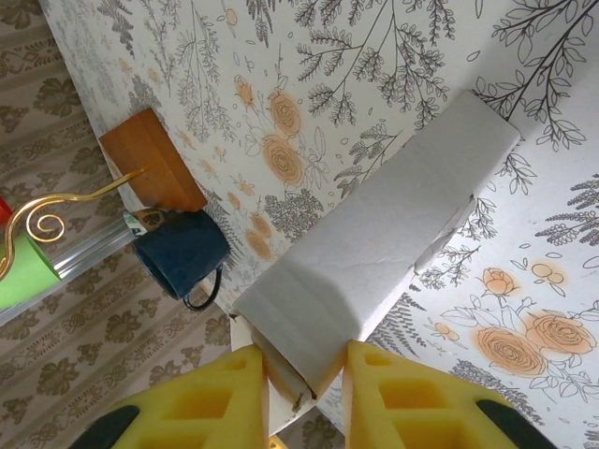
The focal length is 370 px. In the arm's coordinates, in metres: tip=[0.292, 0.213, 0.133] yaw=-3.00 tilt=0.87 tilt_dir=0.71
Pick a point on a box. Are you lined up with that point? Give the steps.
Box: pixel (374, 253)
Where the gripper would land, going straight down: (306, 363)
Error right in the image ≈ -0.005 m (as if seen from straight overhead; perspective puts the point's pixel right of the landing spot)
Error up in the image ≈ 0.011 m
Image right, in the arm's axes = (cos(yaw), sin(yaw)) = (cos(-3.00), sin(-3.00)) = (-0.990, -0.141)
Image up, in the arm's axes = (-sin(yaw), cos(yaw)) = (0.141, -0.990)
Move = error right × image right + error up × image up = -0.005 × (-0.990, -0.141) + 0.011 × (0.141, -0.990) = (0.007, -0.010) m
New position = tip + move = (0.292, 0.213) + (0.007, -0.010) = (0.299, 0.203) m
Length of the move = √(0.007² + (-0.010)²) = 0.012 m
Lined up (within 0.02 m)? 0.012 < 0.02, so yes
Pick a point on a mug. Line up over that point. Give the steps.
Mug: pixel (182, 253)
Where the gripper would land, going straight down: (306, 363)
Error right in the image ≈ -0.252 m
Error up in the image ≈ -0.246 m (as if seen from straight overhead; perspective puts the point's pixel above the landing spot)
Image right, in the arm's axes = (cos(yaw), sin(yaw)) = (cos(-3.00), sin(-3.00)) = (-0.990, -0.141)
Image up, in the arm's axes = (-sin(yaw), cos(yaw)) = (0.141, -0.990)
Move = error right × image right + error up × image up = -0.252 × (-0.990, -0.141) + (-0.246) × (0.141, -0.990) = (0.215, 0.279) m
New position = tip + move = (0.292, 0.213) + (0.215, 0.279) = (0.507, 0.492) m
Length of the move = √(0.215² + 0.279²) = 0.352 m
Lined up already (within 0.02 m)? 0.352 ≥ 0.02, so no
